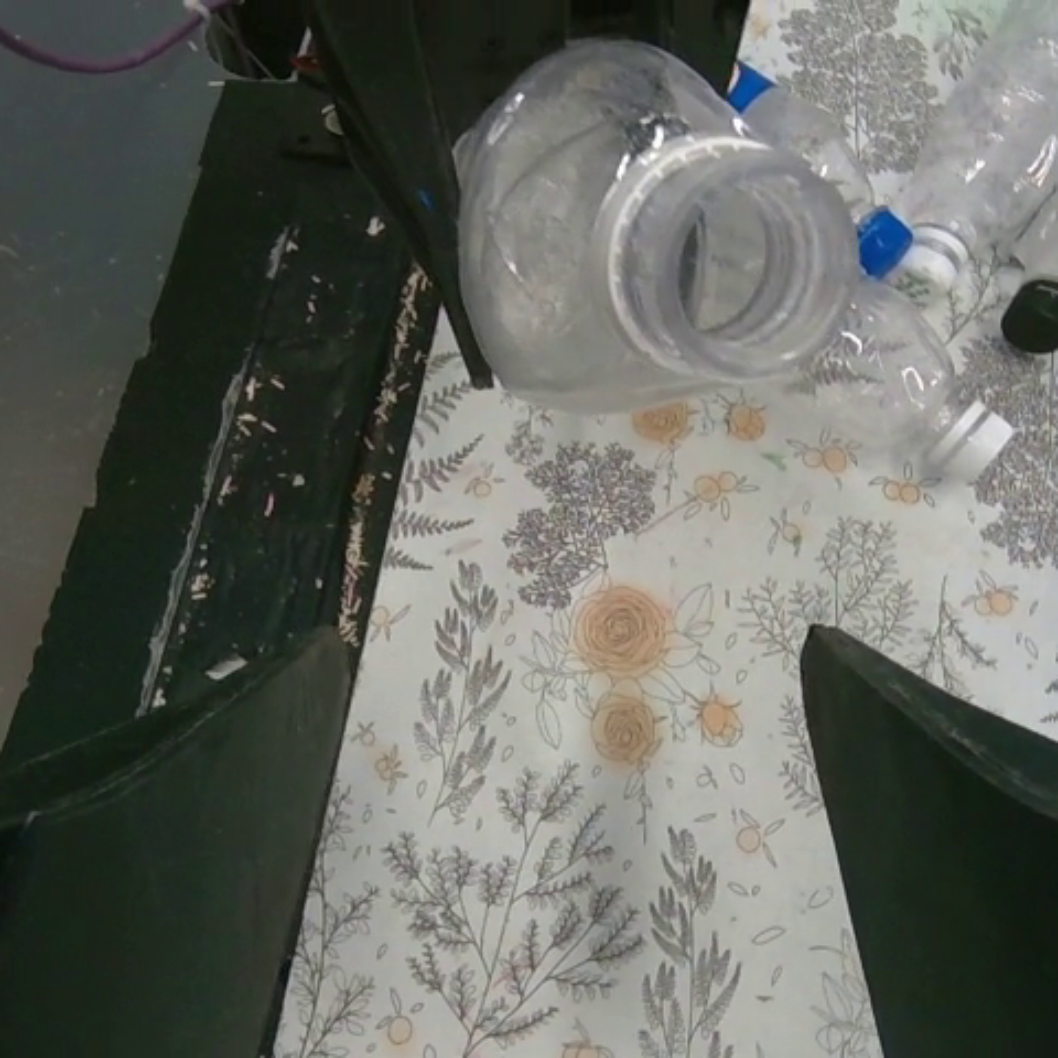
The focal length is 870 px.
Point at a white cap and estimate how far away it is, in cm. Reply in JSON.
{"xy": [979, 435], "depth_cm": 35.0}
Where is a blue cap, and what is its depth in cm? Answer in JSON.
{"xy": [884, 241], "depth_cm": 39.1}
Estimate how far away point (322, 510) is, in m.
0.398
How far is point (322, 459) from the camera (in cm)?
40.7
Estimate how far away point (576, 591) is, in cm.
37.6
